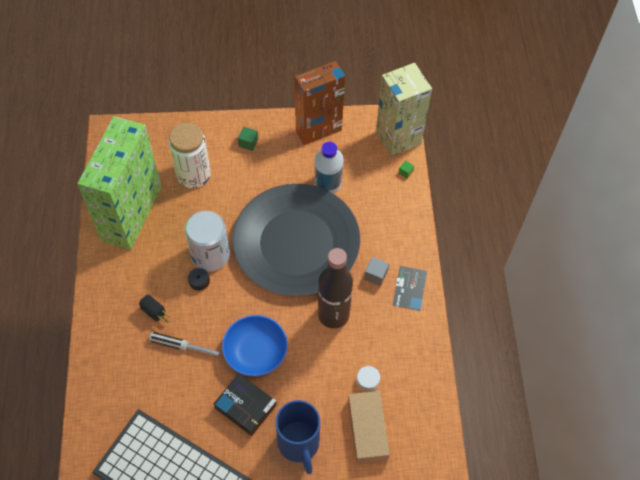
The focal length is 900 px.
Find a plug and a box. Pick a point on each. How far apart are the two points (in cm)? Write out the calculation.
Plug: pixel (153, 308), depth ≈ 162.8 cm
Box: pixel (121, 182), depth ≈ 157.9 cm
Gap across the image ≈ 23.1 cm
Depth gap = 162.8 - 157.9 = 4.9 cm
Straight-line distance = √(gap across the image² + depth gap²) = √(23.1² + 4.9²) = 23.6 cm
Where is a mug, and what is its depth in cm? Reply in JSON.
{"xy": [298, 428], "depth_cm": 155.7}
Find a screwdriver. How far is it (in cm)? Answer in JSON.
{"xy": [179, 343], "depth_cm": 161.4}
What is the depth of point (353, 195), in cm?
179.1
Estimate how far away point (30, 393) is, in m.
2.45
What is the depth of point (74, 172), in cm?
279.9
